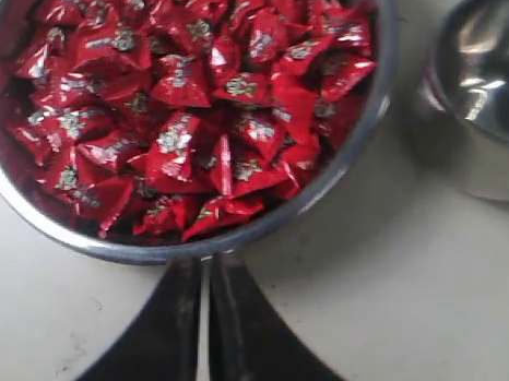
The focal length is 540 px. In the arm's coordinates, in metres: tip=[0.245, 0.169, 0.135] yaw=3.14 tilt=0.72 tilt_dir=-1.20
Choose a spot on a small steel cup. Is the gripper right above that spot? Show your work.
Small steel cup: at (485, 105)
Going straight down, the gripper lands at: (296, 306)
Gap right in the image ≈ 0.092 m
Gap up in the image ≈ 0.090 m
Image right, in the arm's axes = (cos(yaw), sin(yaw)) = (cos(3.14), sin(3.14)) = (-1.000, 0.002)
Image up, in the arm's axes = (-sin(yaw), cos(yaw)) = (-0.002, -1.000)
Move = gap right * image right + gap up * image up = 0.092 * (-1.000, 0.002) + 0.090 * (-0.002, -1.000) = (-0.092, -0.090) m
Target = tip + move = (0.245, 0.169) + (-0.092, -0.090) = (0.153, 0.079) m
Length of the move = sqrt((-0.092)^2 + (-0.090)^2) = 0.129 m
Lined up (within 0.02 m)? 0.129 >= 0.02, so no
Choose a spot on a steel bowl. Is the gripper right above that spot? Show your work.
Steel bowl: at (4, 28)
Going straight down, the gripper lands at: (296, 306)
Gap right in the image ≈ -0.164 m
Gap up in the image ≈ 0.158 m
Image right, in the arm's axes = (cos(yaw), sin(yaw)) = (cos(3.14), sin(3.14)) = (-1.000, 0.002)
Image up, in the arm's axes = (-sin(yaw), cos(yaw)) = (-0.002, -1.000)
Move = gap right * image right + gap up * image up = -0.164 * (-1.000, 0.002) + 0.158 * (-0.002, -1.000) = (0.164, -0.158) m
Target = tip + move = (0.245, 0.169) + (0.164, -0.158) = (0.409, 0.011) m
Length of the move = sqrt(0.164^2 + (-0.158)^2) = 0.228 m
Lined up (within 0.02 m)? 0.228 >= 0.02, so no
